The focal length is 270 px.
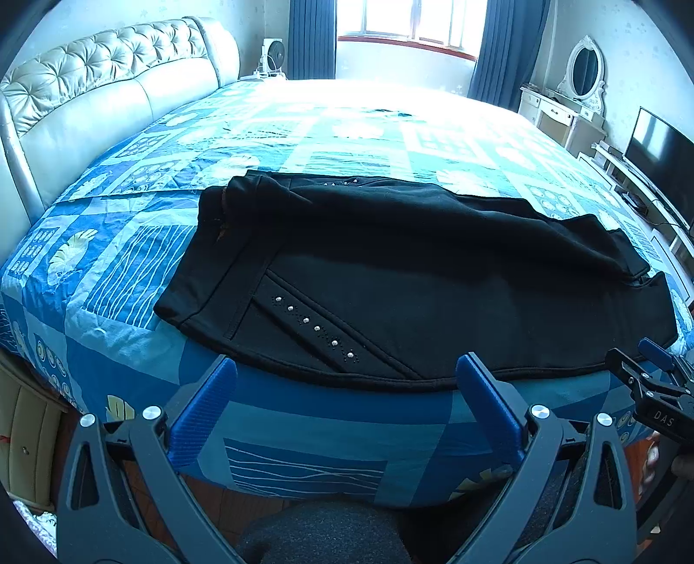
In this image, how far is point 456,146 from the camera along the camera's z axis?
0.553 meters

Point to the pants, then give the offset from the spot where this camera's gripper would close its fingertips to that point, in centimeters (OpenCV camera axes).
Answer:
(417,278), offset (6.7, -3.7, 11.5)

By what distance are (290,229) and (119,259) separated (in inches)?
9.58

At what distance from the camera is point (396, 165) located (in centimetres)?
43.4

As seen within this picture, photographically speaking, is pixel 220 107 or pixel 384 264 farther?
pixel 220 107

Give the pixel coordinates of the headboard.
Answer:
(109, 100)

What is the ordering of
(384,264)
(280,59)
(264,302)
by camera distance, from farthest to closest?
1. (280,59)
2. (384,264)
3. (264,302)

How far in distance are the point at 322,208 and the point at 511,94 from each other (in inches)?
132.85

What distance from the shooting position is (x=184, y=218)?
0.316m

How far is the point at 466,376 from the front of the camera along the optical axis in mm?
101

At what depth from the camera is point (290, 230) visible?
0.922 feet

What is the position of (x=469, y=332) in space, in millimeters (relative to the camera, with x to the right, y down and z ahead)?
(106, 45, 208)

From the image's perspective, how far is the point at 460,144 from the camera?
0.568 metres

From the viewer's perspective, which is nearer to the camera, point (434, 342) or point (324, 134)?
point (434, 342)

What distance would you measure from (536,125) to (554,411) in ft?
9.981

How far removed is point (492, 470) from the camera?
18.1 cm

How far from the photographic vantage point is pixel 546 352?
0.636 feet

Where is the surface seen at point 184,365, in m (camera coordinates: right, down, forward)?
(-0.137, 0.072, 0.188)

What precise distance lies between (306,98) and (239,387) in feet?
3.323
